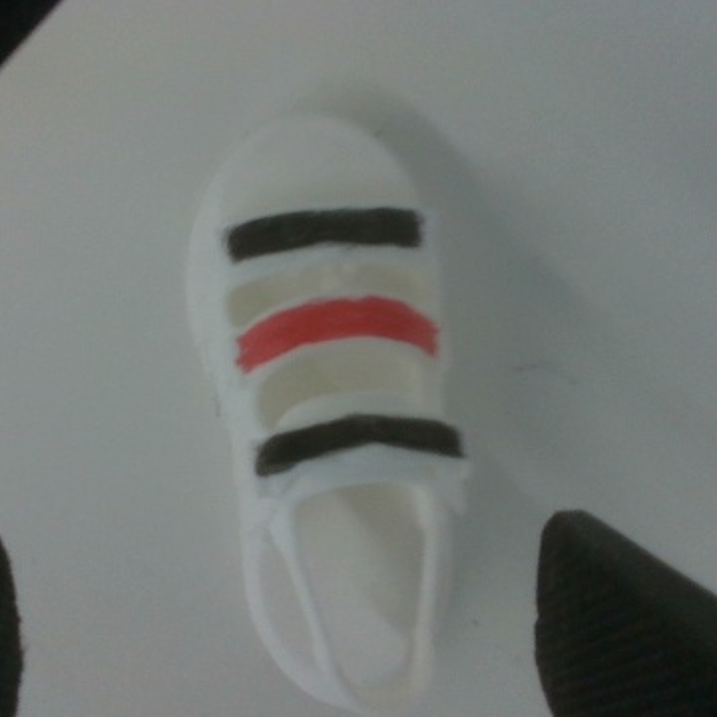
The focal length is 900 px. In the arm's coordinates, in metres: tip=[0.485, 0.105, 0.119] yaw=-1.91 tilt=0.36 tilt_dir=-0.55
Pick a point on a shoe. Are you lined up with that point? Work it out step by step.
Shoe: at (329, 417)
Going straight down, the gripper lands at: (255, 488)
Gap right in the image ≈ 0.016 m
Gap up in the image ≈ 0.015 m
Image right, in the arm's axes = (cos(yaw), sin(yaw)) = (cos(-1.91), sin(-1.91)) = (-0.333, -0.943)
Image up, in the arm's axes = (-sin(yaw), cos(yaw)) = (0.943, -0.333)
Move = gap right * image right + gap up * image up = 0.016 * (-0.333, -0.943) + 0.015 * (0.943, -0.333) = (0.009, -0.020) m
Goal = tip + move = (0.485, 0.105) + (0.009, -0.020) = (0.494, 0.085) m
Length of the move = sqrt(0.009^2 + (-0.020)^2) = 0.022 m
Lined up (within 0.02 m)? 0.022 >= 0.02, so no
